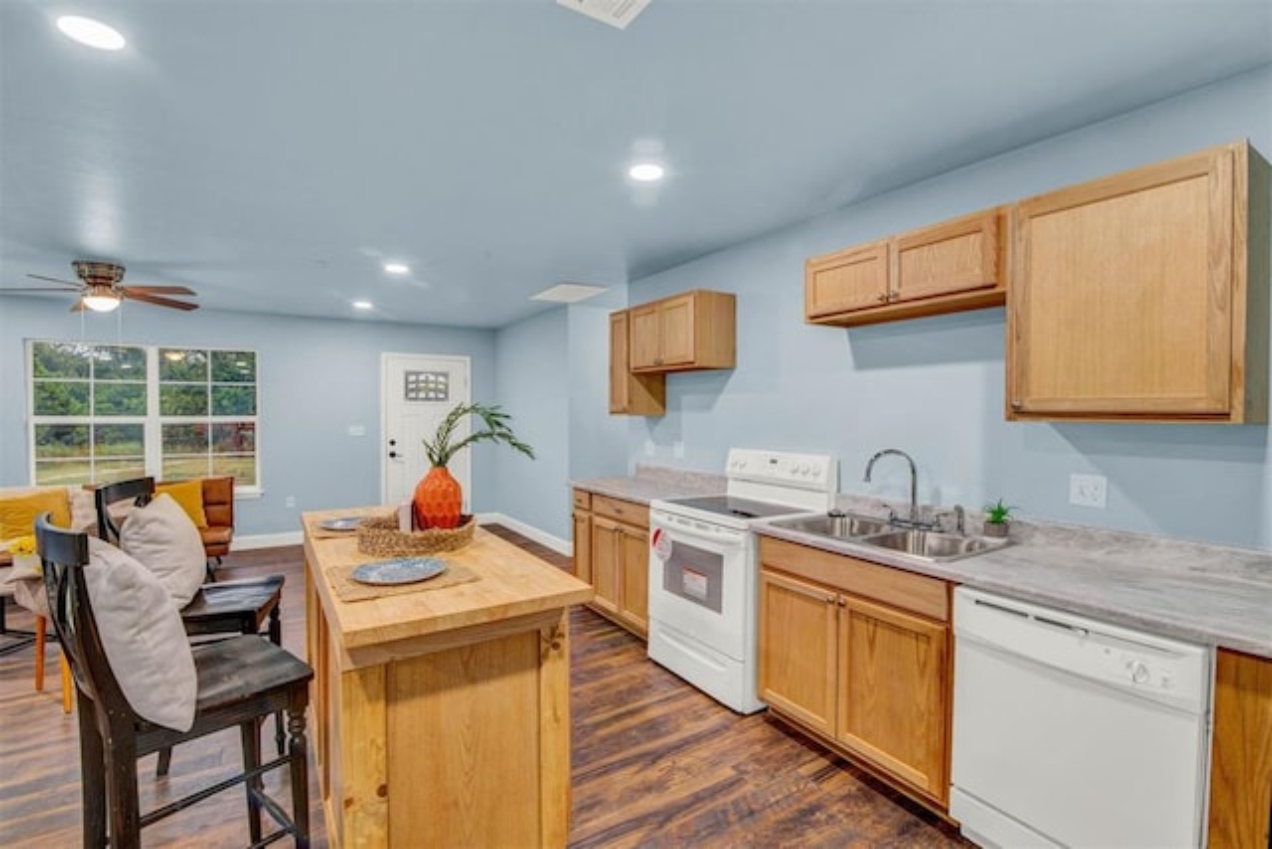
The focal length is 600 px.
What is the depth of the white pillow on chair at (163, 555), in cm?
202.7
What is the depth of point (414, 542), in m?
1.941
